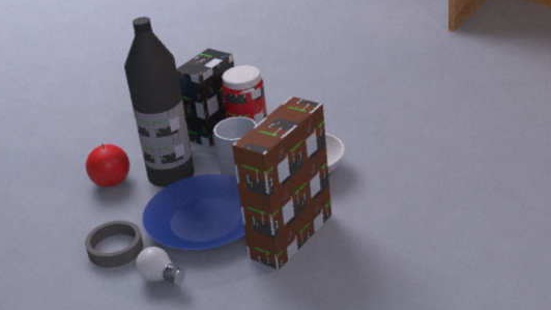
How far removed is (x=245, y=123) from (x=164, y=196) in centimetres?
20.0

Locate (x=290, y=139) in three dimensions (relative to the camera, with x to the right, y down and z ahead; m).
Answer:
(0.022, -0.023, 1.243)

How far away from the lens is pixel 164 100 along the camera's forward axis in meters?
1.433

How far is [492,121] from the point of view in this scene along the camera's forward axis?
1605 millimetres

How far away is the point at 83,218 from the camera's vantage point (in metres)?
1.472

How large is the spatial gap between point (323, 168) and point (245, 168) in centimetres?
16.8

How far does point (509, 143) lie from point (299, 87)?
45.8 cm

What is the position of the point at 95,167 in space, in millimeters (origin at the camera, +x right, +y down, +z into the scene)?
(-322, 23, 1500)

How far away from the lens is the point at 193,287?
1296 millimetres

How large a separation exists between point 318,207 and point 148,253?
0.282m

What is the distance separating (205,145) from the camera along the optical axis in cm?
162.8

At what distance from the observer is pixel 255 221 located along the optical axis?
1.283 meters

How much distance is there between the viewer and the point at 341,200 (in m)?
1.445

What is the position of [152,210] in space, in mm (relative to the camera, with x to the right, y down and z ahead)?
(-210, 96, 1440)

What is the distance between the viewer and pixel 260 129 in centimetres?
125.2

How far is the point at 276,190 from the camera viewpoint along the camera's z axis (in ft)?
4.082

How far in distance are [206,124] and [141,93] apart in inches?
8.01
